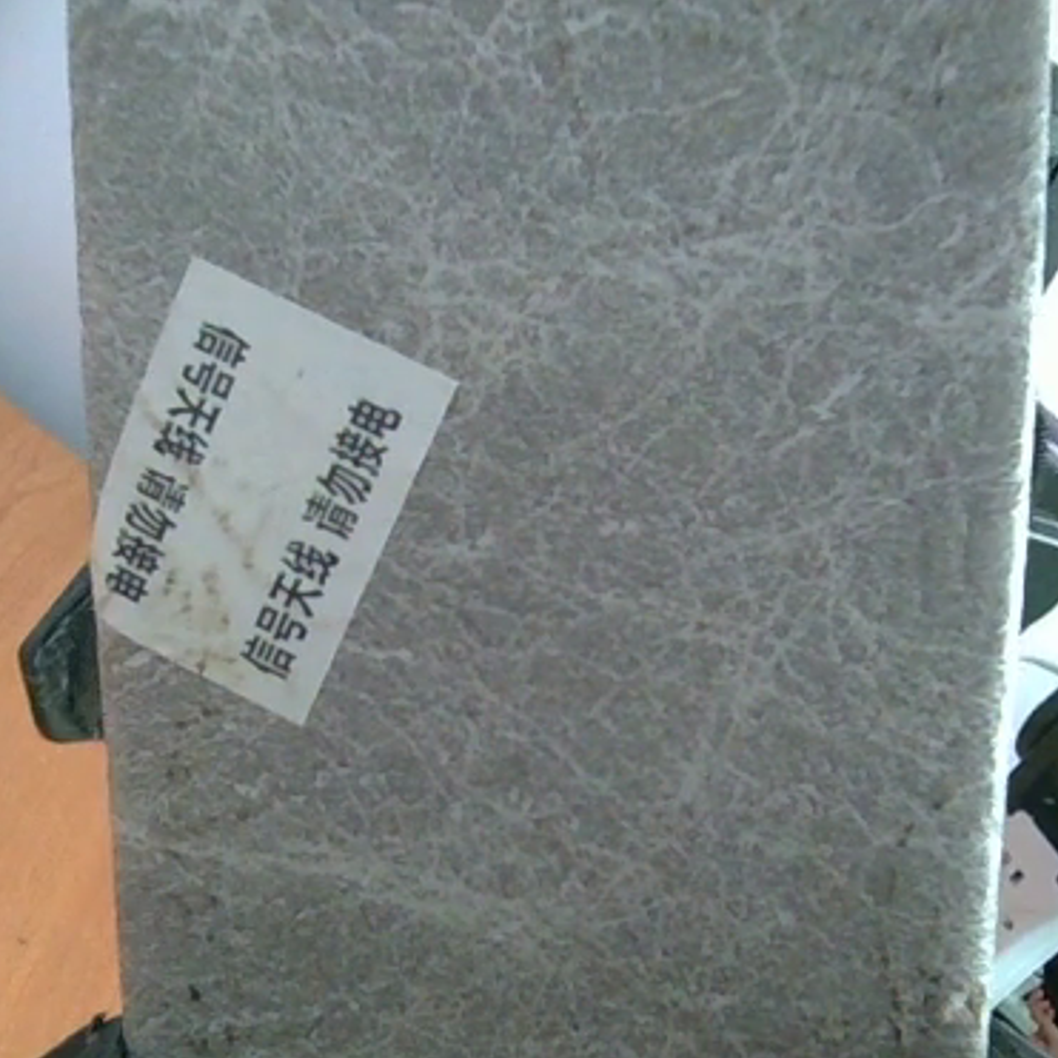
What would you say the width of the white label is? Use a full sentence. Edge to edge, the white label spans 1.9 centimetres.
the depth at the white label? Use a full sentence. The distance from the camera to the white label is 7.2 centimetres.
